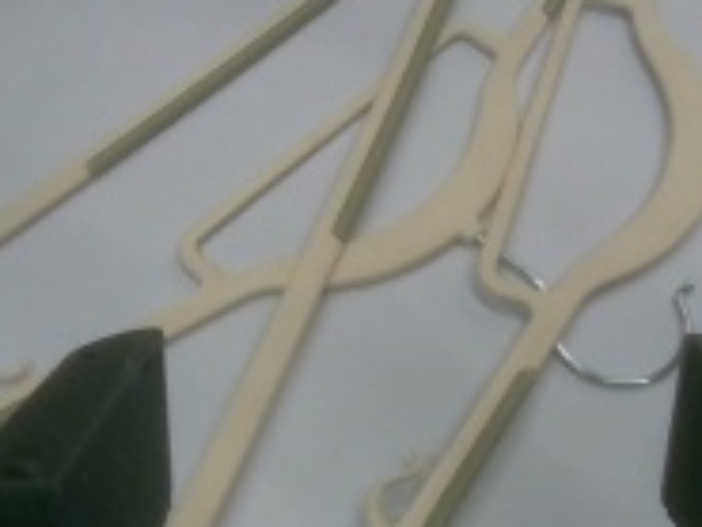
Prompt: Verify: the spot at x=578, y=229 has smaller depth from the camera than the spot at x=214, y=445. Answer yes or no.
Response: no

Prompt: i need the depth for the spot at x=32, y=168
Response: Maybe 31.1 centimetres.

Prompt: please estimate depth for the spot at x=426, y=104
Response: It's 32.2 centimetres away.

Prompt: Determine whether the spot at x=180, y=130 is positioned farther from the camera than the spot at x=347, y=525. Answer yes or no.
Response: yes

Prompt: So how far away from us is the spot at x=677, y=115 in this picture?
Response: Around 31.5 centimetres.

Prompt: I'd like to know the distance between the spot at x=214, y=445 and the spot at x=347, y=525.
Response: It comes to 4.7 centimetres.

Prompt: Estimate the true distance between the spot at x=426, y=104 and the spot at x=578, y=229.
Response: 7.7 centimetres or so.

